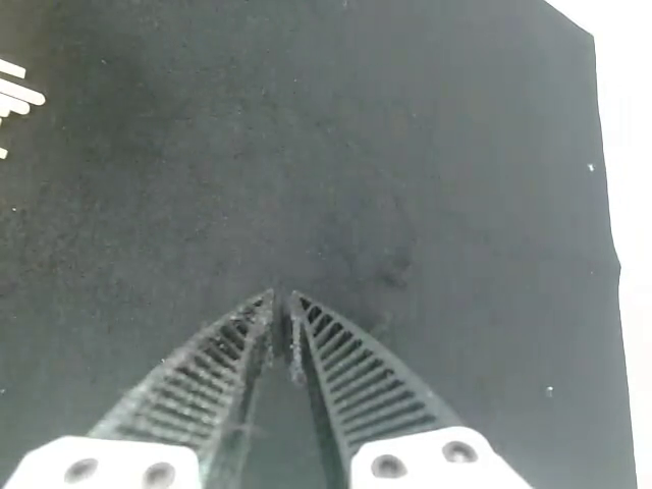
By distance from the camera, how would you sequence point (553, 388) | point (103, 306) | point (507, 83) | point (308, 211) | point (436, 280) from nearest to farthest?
point (103, 306), point (308, 211), point (436, 280), point (553, 388), point (507, 83)

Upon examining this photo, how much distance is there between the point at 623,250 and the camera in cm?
45.5

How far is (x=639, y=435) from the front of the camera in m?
0.403

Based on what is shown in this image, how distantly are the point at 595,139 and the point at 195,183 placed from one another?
16.64 inches

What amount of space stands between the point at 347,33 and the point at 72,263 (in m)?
0.237

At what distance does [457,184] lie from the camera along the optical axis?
353 millimetres

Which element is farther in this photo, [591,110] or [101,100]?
[591,110]

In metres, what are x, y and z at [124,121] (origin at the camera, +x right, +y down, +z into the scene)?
(-0.099, -0.059, 0.234)

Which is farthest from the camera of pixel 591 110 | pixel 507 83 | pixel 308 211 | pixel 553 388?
pixel 591 110

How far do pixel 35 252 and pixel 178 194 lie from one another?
2.75 inches

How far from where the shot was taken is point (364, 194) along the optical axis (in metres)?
0.304

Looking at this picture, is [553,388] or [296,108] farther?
[553,388]

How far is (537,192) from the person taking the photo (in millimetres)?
403

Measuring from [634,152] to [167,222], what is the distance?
511 mm

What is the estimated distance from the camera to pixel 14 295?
0.195m

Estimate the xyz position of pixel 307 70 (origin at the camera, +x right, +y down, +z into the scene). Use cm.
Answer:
(-0.9, -11.0, 30.2)

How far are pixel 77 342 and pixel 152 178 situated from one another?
3.35 inches

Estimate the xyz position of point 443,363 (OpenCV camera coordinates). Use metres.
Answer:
(0.082, 0.082, 0.308)

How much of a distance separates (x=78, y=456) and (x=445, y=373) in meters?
0.267

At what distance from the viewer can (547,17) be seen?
0.478m

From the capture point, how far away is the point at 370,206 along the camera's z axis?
30.5 cm

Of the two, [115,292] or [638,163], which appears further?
[638,163]

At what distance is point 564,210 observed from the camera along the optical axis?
1.373ft
